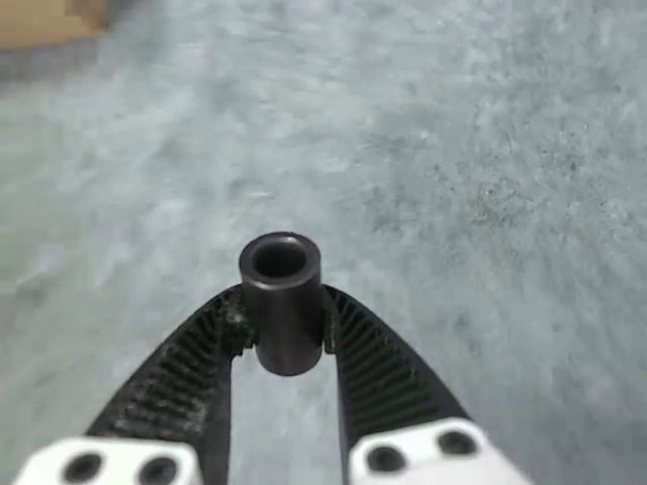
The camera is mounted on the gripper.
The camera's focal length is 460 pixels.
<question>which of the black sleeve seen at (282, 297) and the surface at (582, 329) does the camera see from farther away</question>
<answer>the surface at (582, 329)</answer>
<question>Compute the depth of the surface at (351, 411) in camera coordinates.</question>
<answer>about 88 mm</answer>
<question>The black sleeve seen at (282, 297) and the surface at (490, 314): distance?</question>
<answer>about 107 mm</answer>
